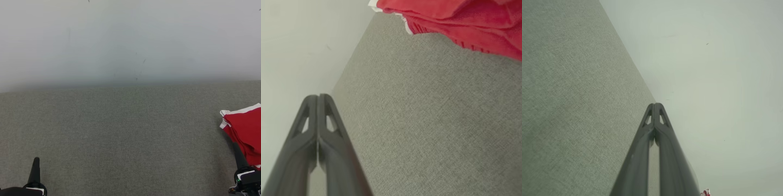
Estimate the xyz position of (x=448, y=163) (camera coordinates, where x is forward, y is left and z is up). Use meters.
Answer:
(0.203, -0.043, -0.052)

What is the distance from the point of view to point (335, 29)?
55.5cm

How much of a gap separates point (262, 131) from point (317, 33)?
34.7cm

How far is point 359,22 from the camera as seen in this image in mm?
565

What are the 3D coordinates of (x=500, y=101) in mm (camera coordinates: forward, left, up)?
(190, -74, -2)

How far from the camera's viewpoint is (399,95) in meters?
0.281

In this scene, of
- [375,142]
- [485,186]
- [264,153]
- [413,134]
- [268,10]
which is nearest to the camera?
[485,186]

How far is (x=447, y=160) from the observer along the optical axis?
0.206m

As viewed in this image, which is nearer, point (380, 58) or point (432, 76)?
point (432, 76)

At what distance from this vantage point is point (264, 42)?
20.35 inches

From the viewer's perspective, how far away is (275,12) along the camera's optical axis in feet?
1.613

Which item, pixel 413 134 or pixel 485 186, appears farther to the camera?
pixel 413 134

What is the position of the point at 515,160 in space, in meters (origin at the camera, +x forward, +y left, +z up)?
(0.171, -0.076, -0.039)

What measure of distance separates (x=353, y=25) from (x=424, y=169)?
436 mm

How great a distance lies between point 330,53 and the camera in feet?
1.916

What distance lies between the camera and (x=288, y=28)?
519mm

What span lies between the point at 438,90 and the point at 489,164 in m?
0.079

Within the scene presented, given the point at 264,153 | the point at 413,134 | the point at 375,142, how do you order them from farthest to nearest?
1. the point at 264,153
2. the point at 375,142
3. the point at 413,134

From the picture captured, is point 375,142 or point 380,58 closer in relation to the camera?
point 375,142

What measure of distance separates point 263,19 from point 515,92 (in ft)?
1.685

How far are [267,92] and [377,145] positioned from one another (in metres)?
0.447

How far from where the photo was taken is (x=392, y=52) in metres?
0.330

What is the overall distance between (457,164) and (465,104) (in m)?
0.048
